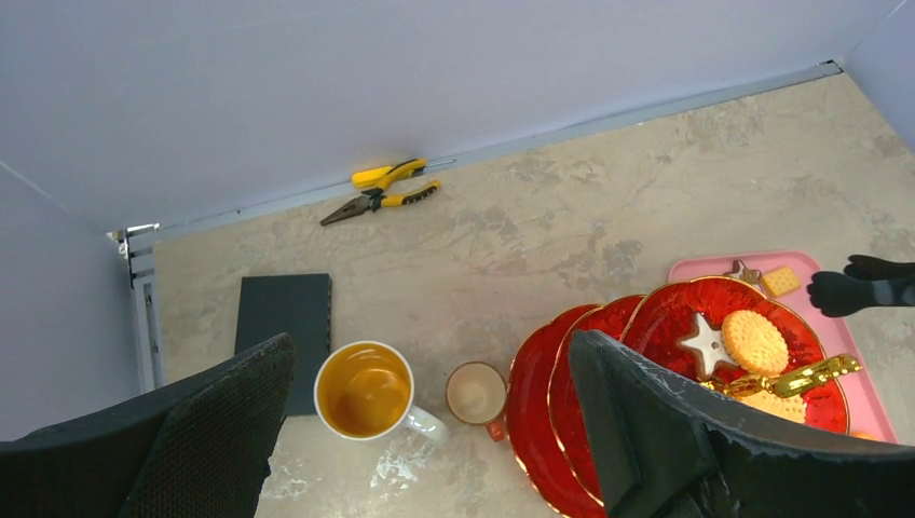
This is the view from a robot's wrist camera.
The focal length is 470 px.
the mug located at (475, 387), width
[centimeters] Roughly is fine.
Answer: about 7 centimetres
